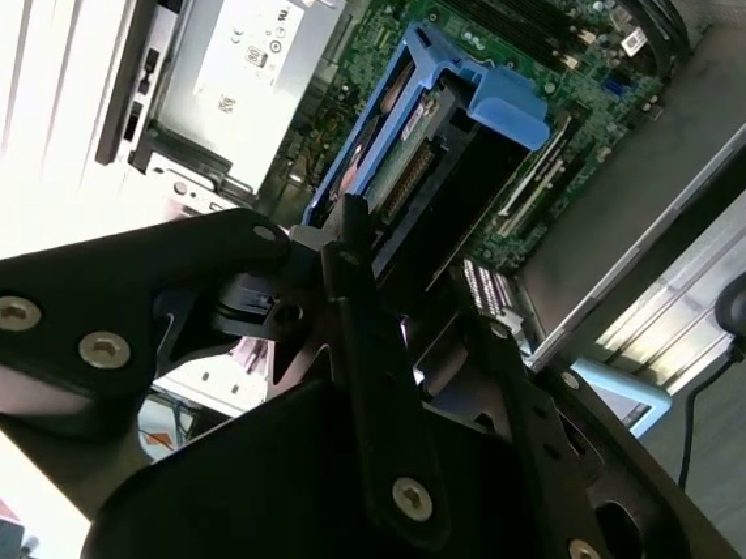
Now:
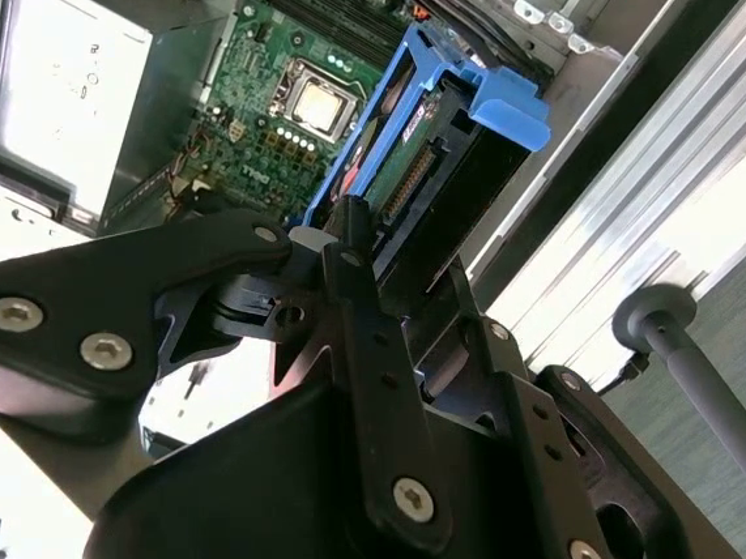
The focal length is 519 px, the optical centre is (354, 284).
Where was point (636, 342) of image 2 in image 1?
[738, 326]
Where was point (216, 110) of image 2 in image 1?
[344, 88]
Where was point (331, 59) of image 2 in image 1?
[466, 36]
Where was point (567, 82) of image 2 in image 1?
[710, 60]
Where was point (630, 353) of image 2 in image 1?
[730, 337]
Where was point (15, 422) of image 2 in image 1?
on the gripper
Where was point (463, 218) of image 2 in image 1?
moved
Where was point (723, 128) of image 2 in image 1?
out of view
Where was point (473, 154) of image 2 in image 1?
moved
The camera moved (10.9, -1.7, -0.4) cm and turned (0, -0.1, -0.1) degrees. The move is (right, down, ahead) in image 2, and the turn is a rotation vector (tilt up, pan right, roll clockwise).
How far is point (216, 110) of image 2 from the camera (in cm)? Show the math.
In image 1: (344, 88)
Lens distortion: small
With the camera's turn undone = (344, 88) rotated by (0, 0.1, 0.1) degrees = (345, 88)
Disparity in x = 345 − 216 = 129 px
Pixels from centre = 345 − 354 = -9 px
Depth = (focal length × move right − pixels from centre × move ahead) / disparity = (519 × 10.9 − (-9) × (-0.4)) / 129 = (5657.1 − 3.6) / 129 = 5653.5 / 129 = 43.8 cm
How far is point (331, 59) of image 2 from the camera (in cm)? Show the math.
In image 1: (466, 36)
Lens distortion: small
With the camera's turn undone = (466, 36) rotated by (0, 0.1, 0.1) degrees = (467, 36)
Disparity in x = 467 − 331 = 136 px
Pixels from centre = 467 − 354 = 113 px
Depth = (focal length × move right − pixels from centre × move ahead) / disparity = (519 × 10.9 − 113 × (-0.4)) / 136 = (5657.1 − (-45.2)) / 136 = 5702.3 / 136 = 41.9 cm
